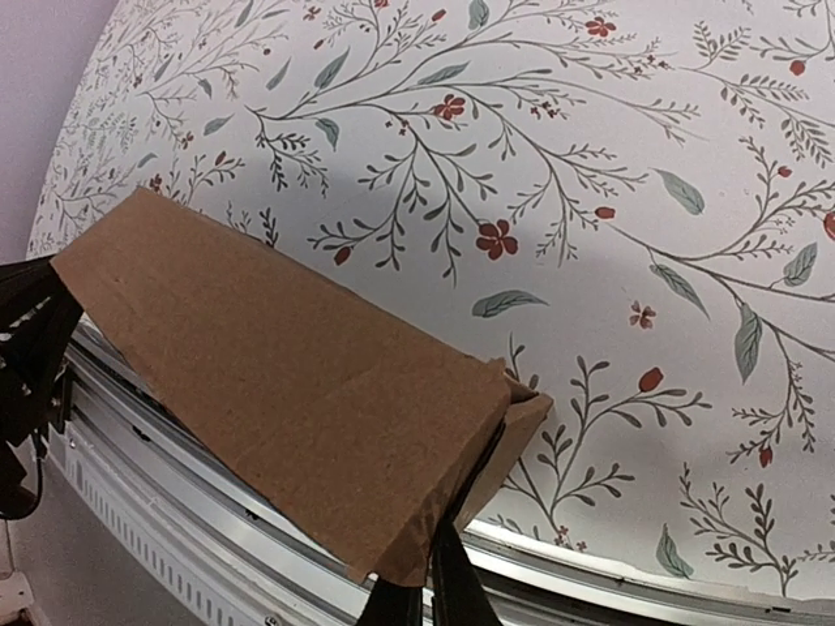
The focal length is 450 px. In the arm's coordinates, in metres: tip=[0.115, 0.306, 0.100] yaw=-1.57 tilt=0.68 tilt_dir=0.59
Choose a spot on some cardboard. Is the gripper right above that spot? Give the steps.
Cardboard: at (352, 417)
Spot straight below the gripper: (514, 458)
Offset right in the image ≈ -0.010 m
Offset up in the image ≈ 0.031 m
Image right, in the arm's axes = (cos(yaw), sin(yaw)) = (cos(-1.57), sin(-1.57)) = (0.001, -1.000)
Image up, in the arm's axes = (-sin(yaw), cos(yaw)) = (1.000, 0.001)
Move = offset right × image right + offset up × image up = -0.010 × (0.001, -1.000) + 0.031 × (1.000, 0.001) = (0.031, 0.010) m
Goal = tip + move = (0.115, 0.306) + (0.031, 0.010) = (0.146, 0.316) m
Length of the move = √(0.031² + 0.010²) = 0.033 m
Lined up (within 0.02 m)? 0.033 ≥ 0.02, so no
